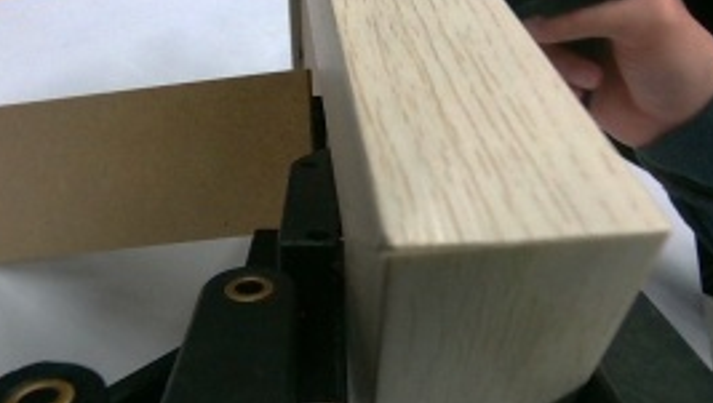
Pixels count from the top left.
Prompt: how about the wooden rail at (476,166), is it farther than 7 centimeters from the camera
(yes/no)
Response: no

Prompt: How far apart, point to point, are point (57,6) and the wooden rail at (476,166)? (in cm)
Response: approx. 41.0 centimeters

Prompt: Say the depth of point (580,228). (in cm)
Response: approx. 4.9 centimeters

